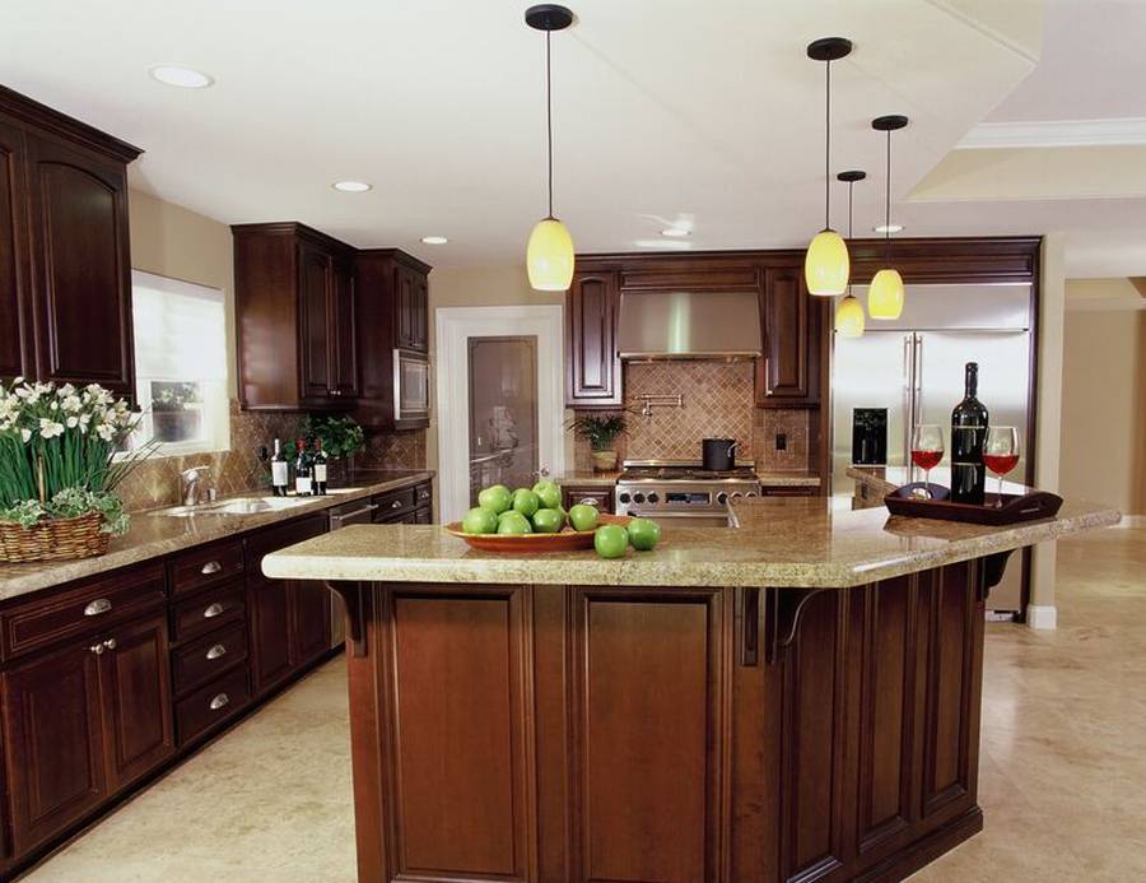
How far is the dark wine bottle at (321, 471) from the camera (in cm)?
442.6
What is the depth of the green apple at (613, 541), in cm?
181.5
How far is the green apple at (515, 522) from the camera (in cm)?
189.6
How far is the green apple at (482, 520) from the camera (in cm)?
191.7
